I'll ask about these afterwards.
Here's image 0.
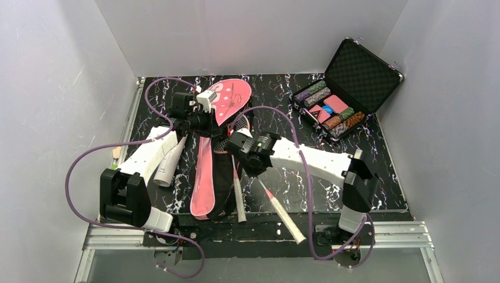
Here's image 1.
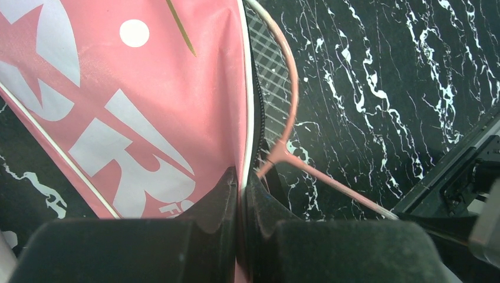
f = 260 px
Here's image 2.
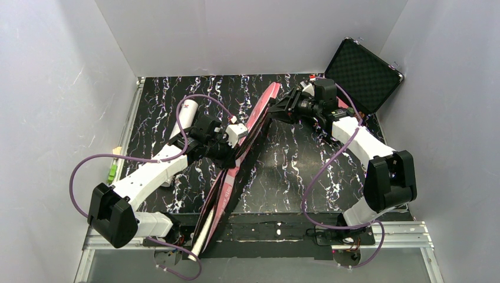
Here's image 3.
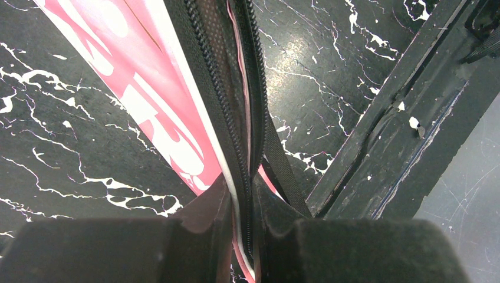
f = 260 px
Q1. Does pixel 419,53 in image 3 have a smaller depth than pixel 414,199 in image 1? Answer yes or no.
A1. Yes

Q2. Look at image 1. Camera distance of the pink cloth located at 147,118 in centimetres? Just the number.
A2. 25

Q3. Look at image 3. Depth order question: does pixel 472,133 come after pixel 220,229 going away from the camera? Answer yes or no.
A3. Yes

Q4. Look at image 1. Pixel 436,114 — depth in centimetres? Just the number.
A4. 44

